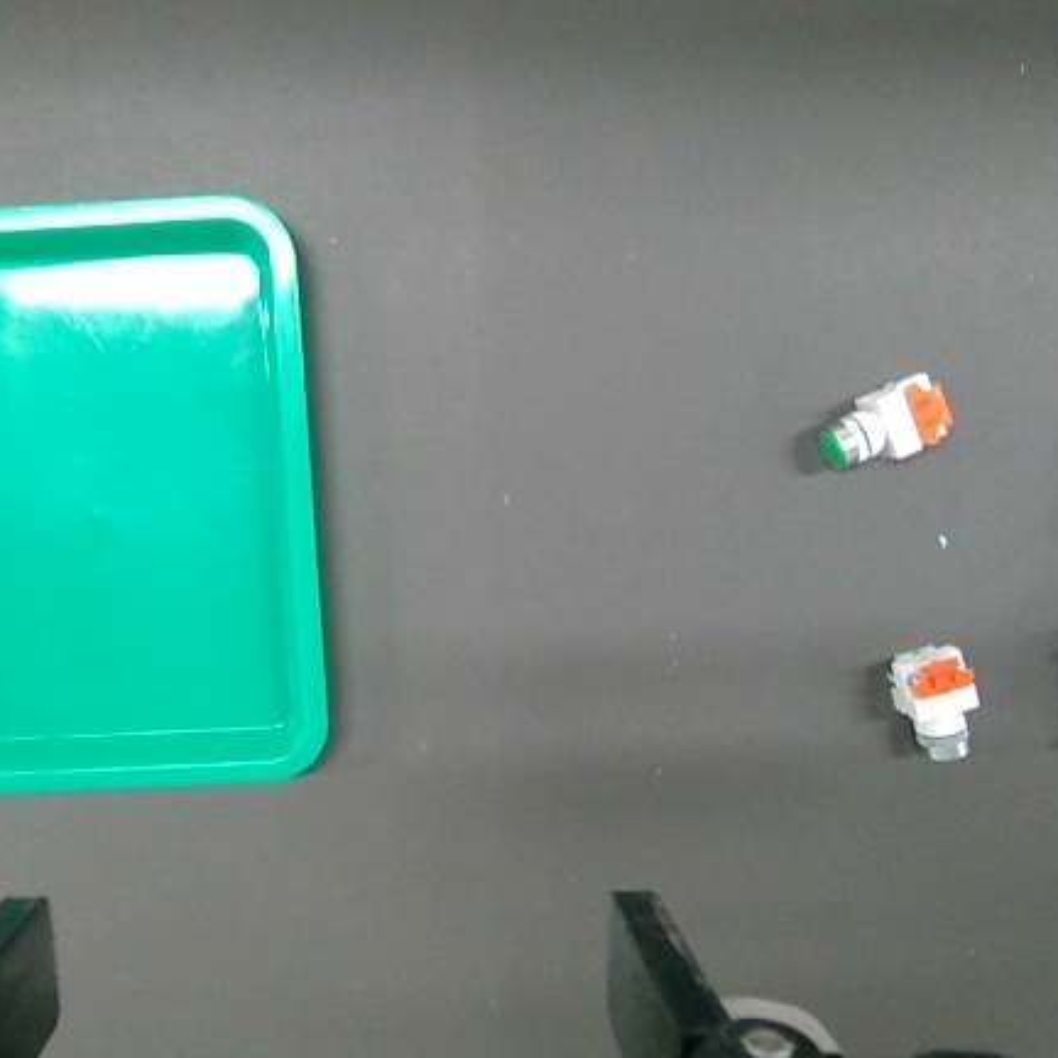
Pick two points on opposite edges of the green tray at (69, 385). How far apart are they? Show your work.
Real size ≈ 33.3 cm
Opposite edges: (52, 206), (92, 788)
Size in pixels = sqrt((92 - 52)^2 + (788 - 206)^2) = 583 px
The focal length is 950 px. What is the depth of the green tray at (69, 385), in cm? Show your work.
Depth = focal length * real size / size in pixels = 950 * 33.3 / 583 = 54.3 cm
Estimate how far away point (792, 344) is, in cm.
54.3
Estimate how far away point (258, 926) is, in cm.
61.6
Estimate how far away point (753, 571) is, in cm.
56.8
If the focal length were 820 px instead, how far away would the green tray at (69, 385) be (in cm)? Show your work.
Depth = focal length * real size / size in pixels = 820 * 33.3 / 583 = 46.8 cm
